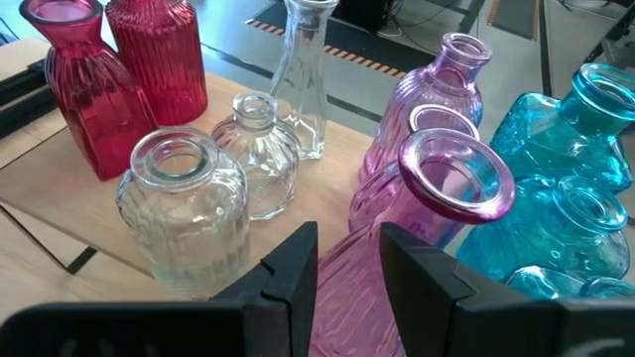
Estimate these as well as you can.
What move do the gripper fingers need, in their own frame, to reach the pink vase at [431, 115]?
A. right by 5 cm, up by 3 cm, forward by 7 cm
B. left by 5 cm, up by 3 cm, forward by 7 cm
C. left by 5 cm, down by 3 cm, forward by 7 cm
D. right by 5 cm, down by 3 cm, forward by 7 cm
A.
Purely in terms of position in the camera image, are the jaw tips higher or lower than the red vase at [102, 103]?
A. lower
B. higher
A.
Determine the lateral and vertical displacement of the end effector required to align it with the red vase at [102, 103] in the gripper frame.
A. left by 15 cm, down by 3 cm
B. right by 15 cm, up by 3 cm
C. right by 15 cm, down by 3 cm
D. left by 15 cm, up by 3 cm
D.
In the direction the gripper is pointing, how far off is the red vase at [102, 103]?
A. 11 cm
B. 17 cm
A.
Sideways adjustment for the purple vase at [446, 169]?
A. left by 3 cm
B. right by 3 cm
B.
